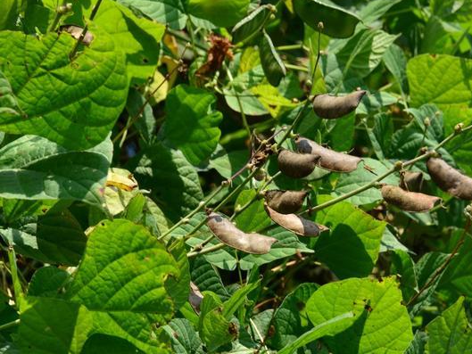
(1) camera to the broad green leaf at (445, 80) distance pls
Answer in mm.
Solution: 1248 millimetres
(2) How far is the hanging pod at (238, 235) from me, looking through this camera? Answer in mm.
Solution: 936 millimetres
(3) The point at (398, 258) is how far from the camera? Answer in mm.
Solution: 1132 millimetres
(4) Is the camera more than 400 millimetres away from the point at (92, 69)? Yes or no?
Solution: yes
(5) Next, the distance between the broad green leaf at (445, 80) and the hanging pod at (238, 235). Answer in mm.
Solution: 390 millimetres
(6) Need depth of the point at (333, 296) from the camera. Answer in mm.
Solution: 1007 millimetres
